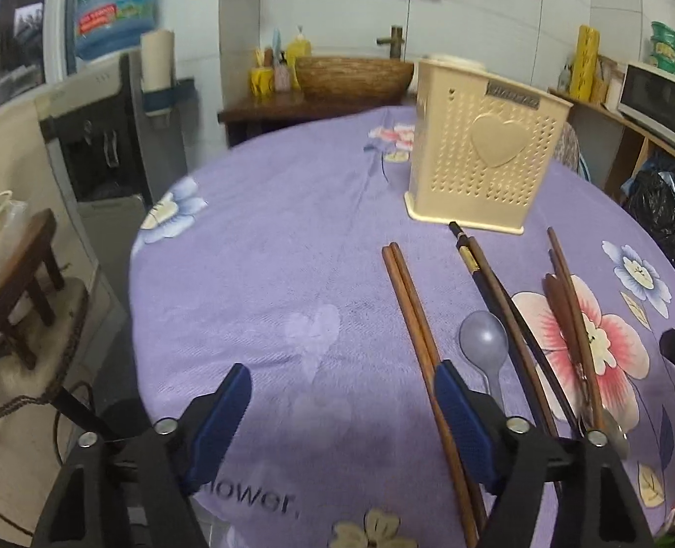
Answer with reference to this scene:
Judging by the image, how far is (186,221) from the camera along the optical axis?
10.96 inches

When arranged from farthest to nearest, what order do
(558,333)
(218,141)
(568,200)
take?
1. (218,141)
2. (568,200)
3. (558,333)

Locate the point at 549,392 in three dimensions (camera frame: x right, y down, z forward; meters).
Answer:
(0.139, 0.076, 0.150)

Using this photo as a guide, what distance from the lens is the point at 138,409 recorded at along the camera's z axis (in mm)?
759

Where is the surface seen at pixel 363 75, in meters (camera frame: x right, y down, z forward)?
(0.069, -0.546, 0.699)

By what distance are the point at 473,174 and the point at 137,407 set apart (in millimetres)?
1079

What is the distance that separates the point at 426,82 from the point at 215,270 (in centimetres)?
23.3

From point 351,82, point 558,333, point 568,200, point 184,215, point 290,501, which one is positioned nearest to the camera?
point 290,501

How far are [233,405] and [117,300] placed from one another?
1208mm

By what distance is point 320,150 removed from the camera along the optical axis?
16.40 inches

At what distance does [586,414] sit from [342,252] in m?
0.23

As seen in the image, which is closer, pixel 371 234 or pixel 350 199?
pixel 371 234

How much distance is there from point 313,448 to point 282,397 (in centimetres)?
3.4

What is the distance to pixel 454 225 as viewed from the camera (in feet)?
0.90

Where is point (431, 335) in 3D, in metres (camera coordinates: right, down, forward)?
(0.059, 0.039, 0.181)

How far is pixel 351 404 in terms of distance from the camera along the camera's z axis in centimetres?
15.0

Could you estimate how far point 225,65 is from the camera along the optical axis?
726mm

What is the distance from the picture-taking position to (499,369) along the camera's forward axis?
6.43 inches

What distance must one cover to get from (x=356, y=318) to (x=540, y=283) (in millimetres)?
173

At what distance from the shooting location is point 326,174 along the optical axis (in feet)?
1.17

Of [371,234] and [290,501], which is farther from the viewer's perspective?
[371,234]

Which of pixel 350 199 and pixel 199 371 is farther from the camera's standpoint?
pixel 350 199

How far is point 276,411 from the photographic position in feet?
0.48
